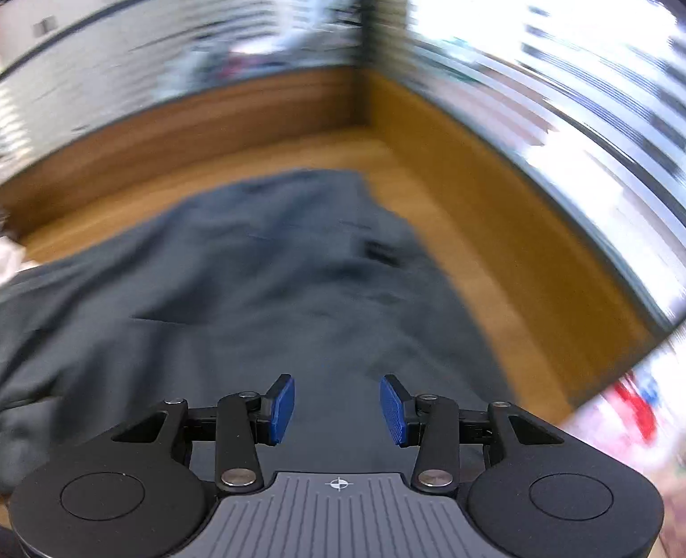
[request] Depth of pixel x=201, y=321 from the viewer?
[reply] 0.30 metres
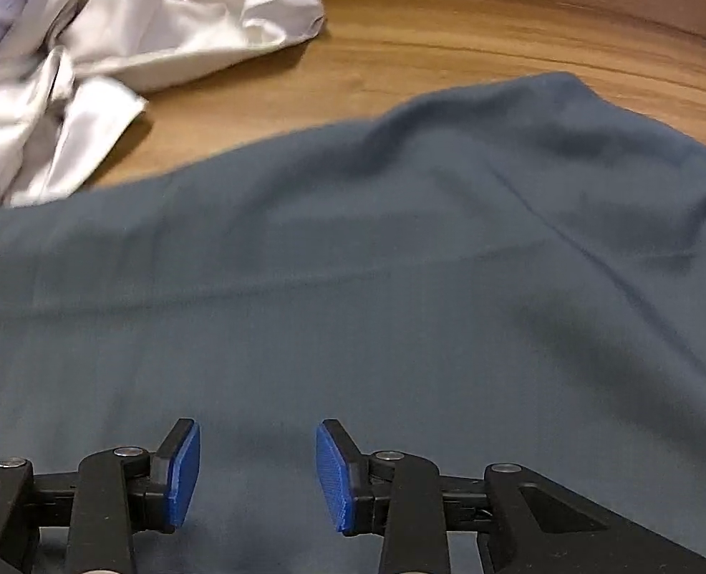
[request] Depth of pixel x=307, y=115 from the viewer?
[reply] 0.35 metres
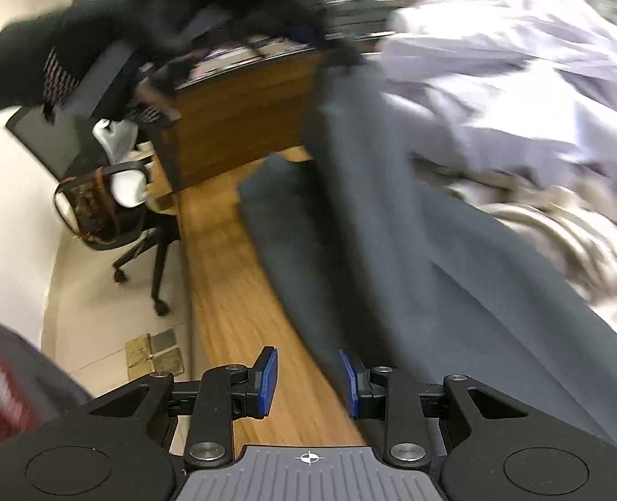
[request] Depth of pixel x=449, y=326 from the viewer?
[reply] 0.23 metres
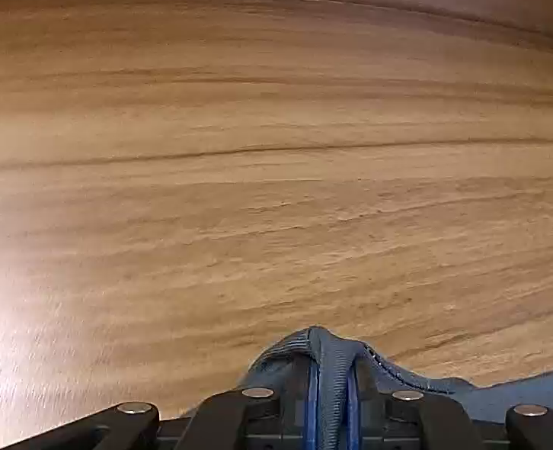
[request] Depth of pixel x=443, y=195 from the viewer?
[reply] 0.24 metres
